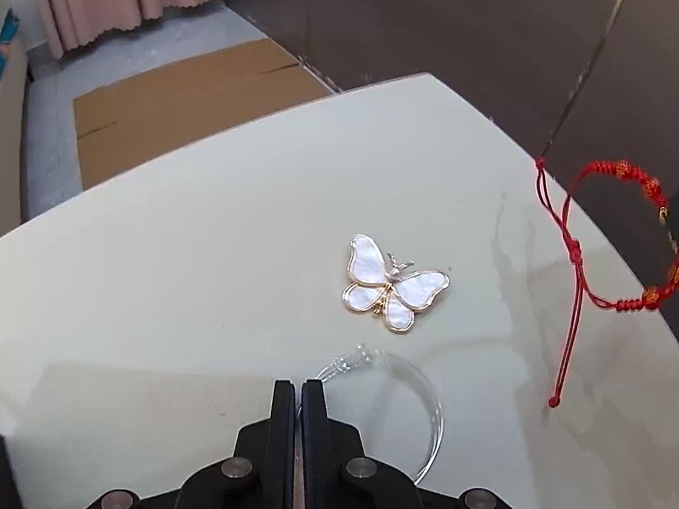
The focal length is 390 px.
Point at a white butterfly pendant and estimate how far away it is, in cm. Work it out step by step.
Location: (379, 288)
Opposite edges: (347, 268), (427, 307)
Size in the image = √((427 - 347)² + (307 - 268)²) = 89 px
True size ≈ 3.5 cm
Distance from the camera = focal length · true size / size in the image = 390 · 3.5 / 89 = 15.3 cm
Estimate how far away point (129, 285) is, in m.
0.15
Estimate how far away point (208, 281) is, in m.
0.15
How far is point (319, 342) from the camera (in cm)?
13.8
